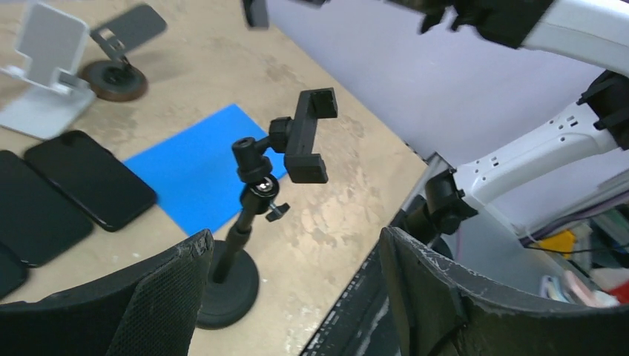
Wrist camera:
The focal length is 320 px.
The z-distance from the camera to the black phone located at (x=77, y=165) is 0.403 m.
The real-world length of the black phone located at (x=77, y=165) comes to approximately 0.150 m.
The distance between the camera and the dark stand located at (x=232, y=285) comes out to 0.402 m.
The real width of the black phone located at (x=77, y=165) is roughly 0.078 m.
